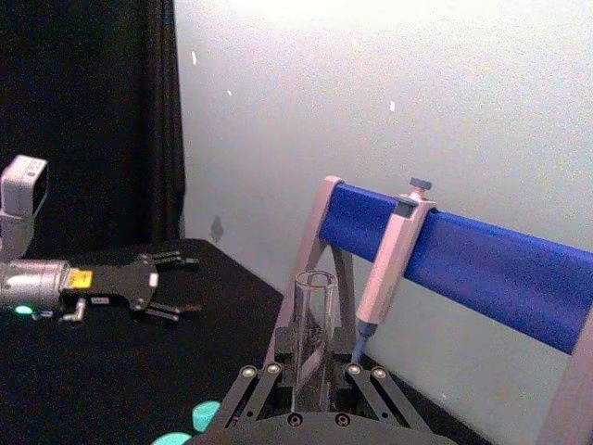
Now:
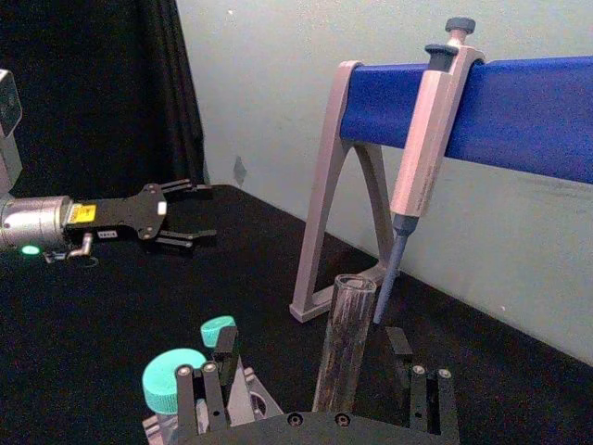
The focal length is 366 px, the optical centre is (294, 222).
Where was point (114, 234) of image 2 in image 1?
[106, 300]
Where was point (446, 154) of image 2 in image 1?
[404, 275]
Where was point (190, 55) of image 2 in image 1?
[184, 118]
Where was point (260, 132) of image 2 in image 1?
[242, 201]
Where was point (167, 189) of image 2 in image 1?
[158, 260]
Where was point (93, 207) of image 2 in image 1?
[89, 273]
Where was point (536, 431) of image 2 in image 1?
out of view
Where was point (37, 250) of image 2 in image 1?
[30, 311]
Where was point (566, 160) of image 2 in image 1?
[488, 301]
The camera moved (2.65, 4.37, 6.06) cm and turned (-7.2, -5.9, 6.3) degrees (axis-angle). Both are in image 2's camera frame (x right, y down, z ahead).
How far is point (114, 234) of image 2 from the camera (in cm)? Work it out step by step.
Match in image 1: (106, 300)
Lens distortion: small
Corrected for the turn = (106, 300) rotated by (7.2, 5.9, -6.3) degrees = (161, 267)
Shift in x = 161 - 114 = 47 px
Pixels from centre = 161 - 294 = -133 px
Depth = (focal length * move right - pixels from centre * move ahead) / shift = (366 * 2.65 - (-133) * 6.06) / 47 = (969.9 - (-805.98)) / 47 = 1775.88 / 47 = 37.8 cm
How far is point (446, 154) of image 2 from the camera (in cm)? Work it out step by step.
Match in image 1: (404, 275)
Lens distortion: small
Corrected for the turn = (404, 275) rotated by (7.2, 5.9, -6.3) degrees = (448, 215)
Shift in y = 215 - 154 = 61 px
Pixels from centre = 215 - 222 = -7 px
Depth = (focal length * move down - pixels from centre * move ahead) / shift = (366 * 4.37 - (-7) * 6.06) / 61 = (1599.42 - (-42.42)) / 61 = 1641.84 / 61 = 26.9 cm
